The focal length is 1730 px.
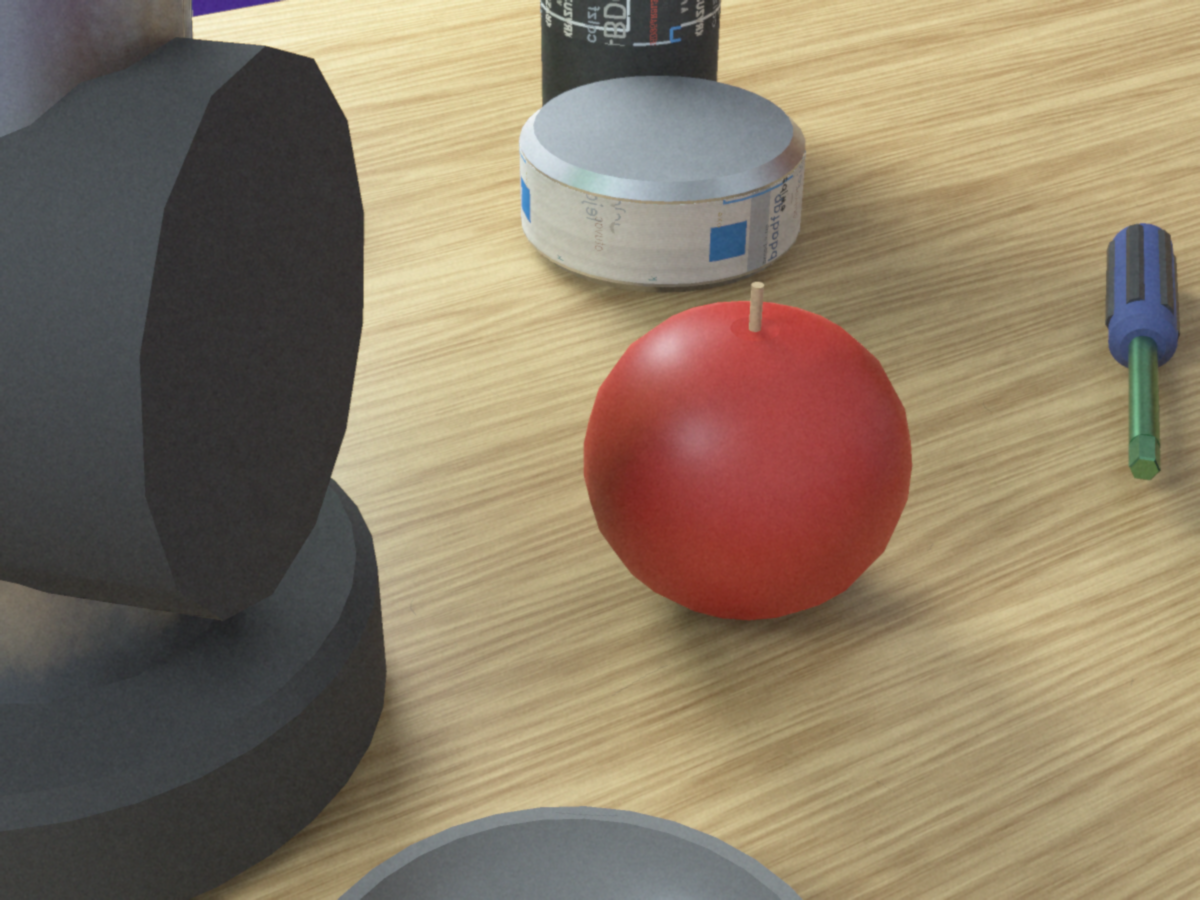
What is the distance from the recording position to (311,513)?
32.1cm

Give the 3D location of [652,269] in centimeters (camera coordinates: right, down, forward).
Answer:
(1.5, -5.1, 49.1)

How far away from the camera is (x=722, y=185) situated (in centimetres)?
48.2

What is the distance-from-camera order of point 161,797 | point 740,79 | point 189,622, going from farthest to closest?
point 740,79 > point 189,622 > point 161,797

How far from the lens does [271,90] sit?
277mm

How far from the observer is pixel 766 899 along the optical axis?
0.288 meters

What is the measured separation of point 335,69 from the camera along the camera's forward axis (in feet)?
2.093

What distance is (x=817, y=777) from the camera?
0.338 metres

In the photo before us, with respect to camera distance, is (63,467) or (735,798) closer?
(63,467)

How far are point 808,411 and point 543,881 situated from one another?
0.105 m

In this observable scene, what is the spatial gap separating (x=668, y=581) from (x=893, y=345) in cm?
14.8

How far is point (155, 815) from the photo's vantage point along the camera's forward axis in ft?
0.960

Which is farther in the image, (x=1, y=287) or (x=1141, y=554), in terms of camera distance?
(x=1141, y=554)

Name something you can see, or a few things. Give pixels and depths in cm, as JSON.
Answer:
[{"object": "can", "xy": [661, 183], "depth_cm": 47.9}]

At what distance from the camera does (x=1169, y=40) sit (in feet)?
2.189

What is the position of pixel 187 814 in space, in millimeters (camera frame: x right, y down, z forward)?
(-71, 63, 297)

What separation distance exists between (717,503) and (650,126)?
0.663ft

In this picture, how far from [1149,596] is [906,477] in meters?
0.070
